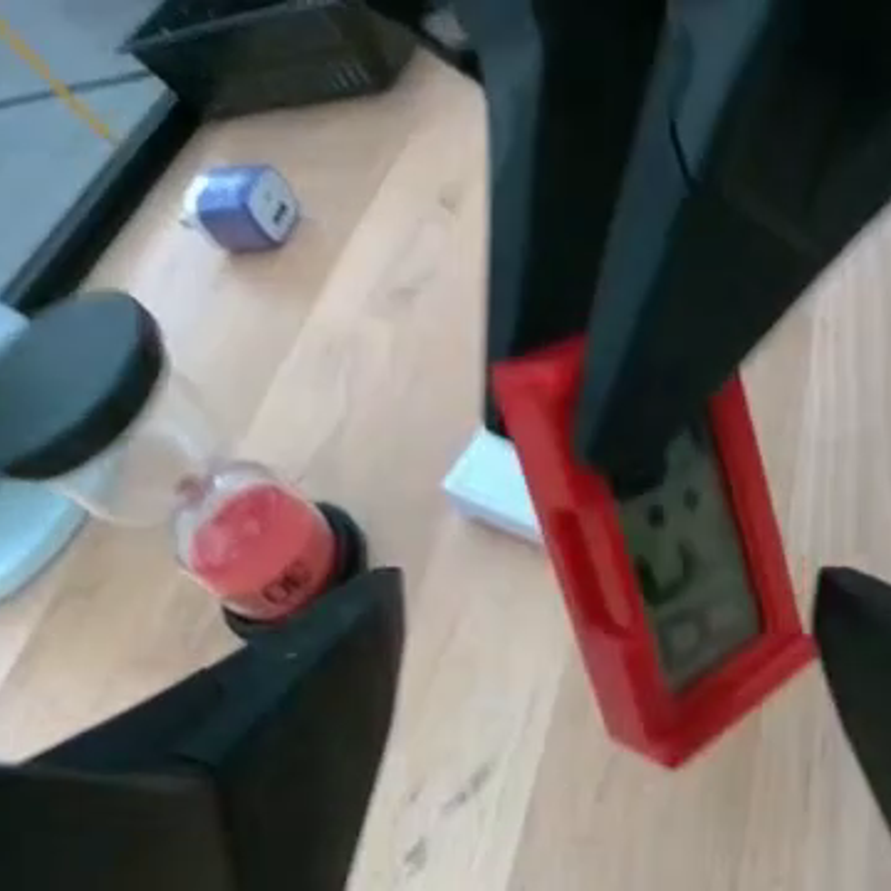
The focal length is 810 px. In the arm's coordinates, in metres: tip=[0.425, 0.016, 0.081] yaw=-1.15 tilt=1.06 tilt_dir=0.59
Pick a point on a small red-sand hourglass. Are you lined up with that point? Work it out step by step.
Small red-sand hourglass: at (82, 419)
Where the gripper would land if it went straight down: (605, 593)
Offset right in the image ~ -0.094 m
Offset up in the image ~ 0.045 m
Image right, in the arm's axes = (cos(yaw), sin(yaw)) = (cos(-1.15), sin(-1.15)) = (0.408, -0.913)
Image up, in the arm's axes = (-sin(yaw), cos(yaw)) = (0.913, 0.408)
Move = offset right * image right + offset up * image up = -0.094 * (0.408, -0.913) + 0.045 * (0.913, 0.408) = (0.003, 0.104) m
Target = tip + move = (0.425, 0.016) + (0.003, 0.104) = (0.428, 0.120) m
Length of the move = sqrt(0.003**2 + 0.104**2) = 0.104 m
Lined up (within 0.02 m)? 0.104 >= 0.02, so no
